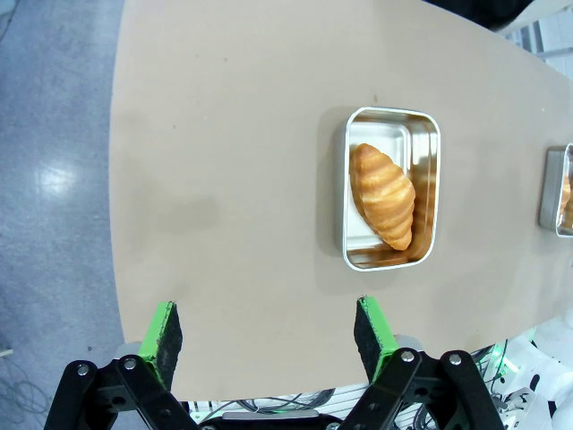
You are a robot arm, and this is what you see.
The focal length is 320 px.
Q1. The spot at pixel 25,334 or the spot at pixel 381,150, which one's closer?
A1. spot at pixel 381,150

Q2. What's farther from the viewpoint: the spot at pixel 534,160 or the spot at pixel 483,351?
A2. spot at pixel 483,351

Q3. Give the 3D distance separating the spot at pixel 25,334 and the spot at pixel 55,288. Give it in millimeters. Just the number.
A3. 357

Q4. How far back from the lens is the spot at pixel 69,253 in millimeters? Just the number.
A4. 1166

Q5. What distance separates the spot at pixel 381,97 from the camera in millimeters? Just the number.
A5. 390

